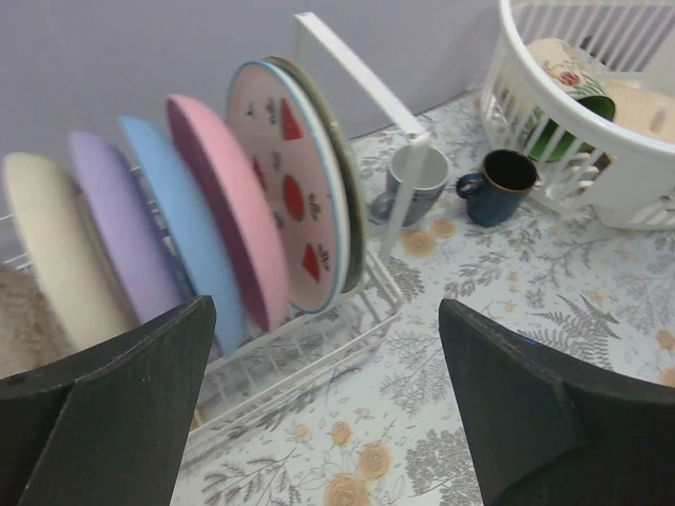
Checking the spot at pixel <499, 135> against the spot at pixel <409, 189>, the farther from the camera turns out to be the spot at pixel <499, 135>.
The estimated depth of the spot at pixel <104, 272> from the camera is 24.6cm.
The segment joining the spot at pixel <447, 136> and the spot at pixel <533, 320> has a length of 29.1cm.
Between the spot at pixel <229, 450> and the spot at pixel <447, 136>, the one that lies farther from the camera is the spot at pixel <447, 136>.
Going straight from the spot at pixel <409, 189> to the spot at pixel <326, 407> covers 23.9cm.
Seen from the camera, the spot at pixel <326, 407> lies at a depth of 40.7cm.
